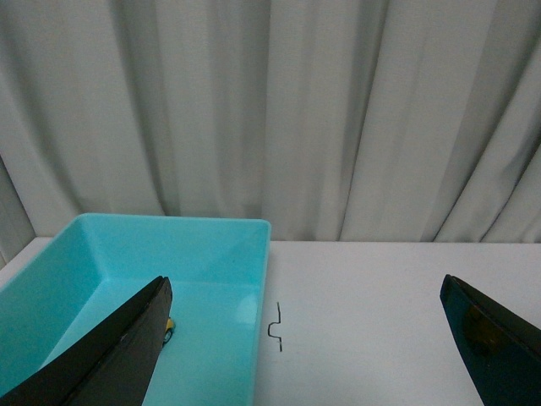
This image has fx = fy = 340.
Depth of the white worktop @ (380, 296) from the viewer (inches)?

17.9 in.

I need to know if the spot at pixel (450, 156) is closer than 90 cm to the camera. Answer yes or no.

Yes.

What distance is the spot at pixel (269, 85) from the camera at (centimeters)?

40.5 cm.

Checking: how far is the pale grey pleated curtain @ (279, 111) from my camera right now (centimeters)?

42.3 cm.

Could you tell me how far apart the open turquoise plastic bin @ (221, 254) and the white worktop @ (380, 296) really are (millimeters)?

222 mm.

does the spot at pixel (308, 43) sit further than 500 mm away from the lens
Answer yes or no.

No.

